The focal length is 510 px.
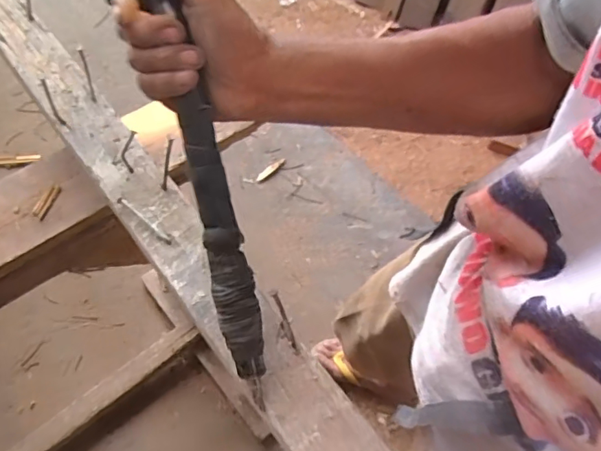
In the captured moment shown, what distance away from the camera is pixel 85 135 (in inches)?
18.38

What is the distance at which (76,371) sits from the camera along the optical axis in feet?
3.792

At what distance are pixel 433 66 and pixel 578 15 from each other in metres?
0.087

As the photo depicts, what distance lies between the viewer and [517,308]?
0.321 m

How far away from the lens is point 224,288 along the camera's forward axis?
353 millimetres

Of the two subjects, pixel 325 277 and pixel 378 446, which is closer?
pixel 378 446

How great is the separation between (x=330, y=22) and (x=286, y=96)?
150.5 centimetres

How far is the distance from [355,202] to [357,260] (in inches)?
6.89

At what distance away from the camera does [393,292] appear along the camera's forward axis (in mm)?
575

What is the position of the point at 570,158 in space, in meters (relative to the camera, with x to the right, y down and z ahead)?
(0.128, -0.034, 0.260)

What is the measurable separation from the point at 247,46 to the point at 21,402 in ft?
3.588

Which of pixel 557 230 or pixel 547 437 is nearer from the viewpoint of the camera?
pixel 557 230

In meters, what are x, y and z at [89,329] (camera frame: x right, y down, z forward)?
(-0.523, 0.255, 1.208)

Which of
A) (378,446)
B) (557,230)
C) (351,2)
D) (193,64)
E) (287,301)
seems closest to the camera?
(557,230)

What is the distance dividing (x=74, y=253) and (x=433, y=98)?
1.489 ft

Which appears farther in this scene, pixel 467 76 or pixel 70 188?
pixel 70 188

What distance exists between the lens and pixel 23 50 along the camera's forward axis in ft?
1.662

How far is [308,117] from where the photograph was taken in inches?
14.68

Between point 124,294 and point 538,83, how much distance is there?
1100mm

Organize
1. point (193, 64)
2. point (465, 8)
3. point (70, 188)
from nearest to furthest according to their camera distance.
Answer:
point (193, 64), point (70, 188), point (465, 8)

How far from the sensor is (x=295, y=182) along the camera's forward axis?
1455mm

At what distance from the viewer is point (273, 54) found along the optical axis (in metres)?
0.334

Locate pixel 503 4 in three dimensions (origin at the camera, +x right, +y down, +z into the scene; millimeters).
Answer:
(564, -631, 1472)
